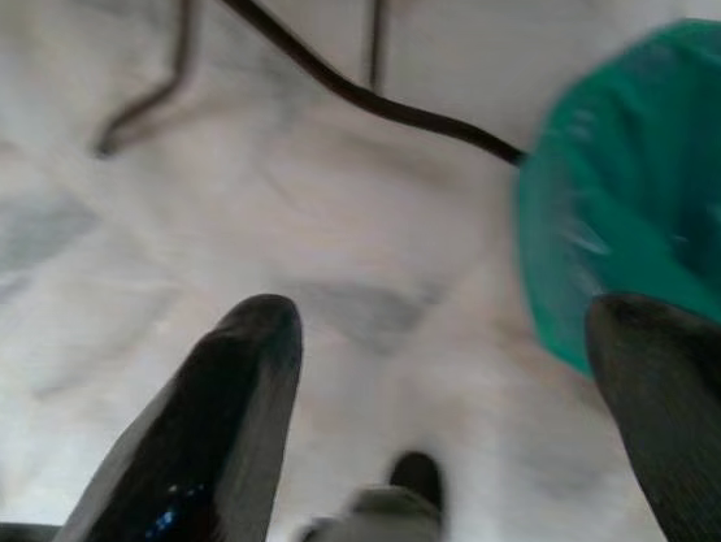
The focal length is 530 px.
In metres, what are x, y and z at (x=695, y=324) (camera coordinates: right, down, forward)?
(0.049, 0.008, 0.074)

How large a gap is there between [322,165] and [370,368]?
0.304m

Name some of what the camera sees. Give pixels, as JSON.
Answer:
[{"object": "green bin", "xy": [672, 193]}]

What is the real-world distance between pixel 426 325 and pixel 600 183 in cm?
31.3

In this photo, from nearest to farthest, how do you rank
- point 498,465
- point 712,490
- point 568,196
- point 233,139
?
1. point 712,490
2. point 568,196
3. point 498,465
4. point 233,139

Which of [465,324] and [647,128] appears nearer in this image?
[647,128]

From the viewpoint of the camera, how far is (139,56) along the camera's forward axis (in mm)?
855

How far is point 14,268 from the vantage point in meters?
0.806

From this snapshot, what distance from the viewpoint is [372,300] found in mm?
685

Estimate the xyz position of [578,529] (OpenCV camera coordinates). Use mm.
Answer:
(248, 293, 581)

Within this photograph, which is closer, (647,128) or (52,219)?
(647,128)

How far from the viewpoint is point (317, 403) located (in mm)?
657

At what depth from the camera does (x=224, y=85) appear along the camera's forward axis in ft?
2.691

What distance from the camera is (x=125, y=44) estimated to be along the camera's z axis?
865 millimetres

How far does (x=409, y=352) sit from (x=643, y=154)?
34.9cm

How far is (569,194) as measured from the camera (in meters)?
0.401

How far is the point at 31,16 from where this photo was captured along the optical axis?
91.0 centimetres

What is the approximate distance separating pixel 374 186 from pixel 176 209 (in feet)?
0.979
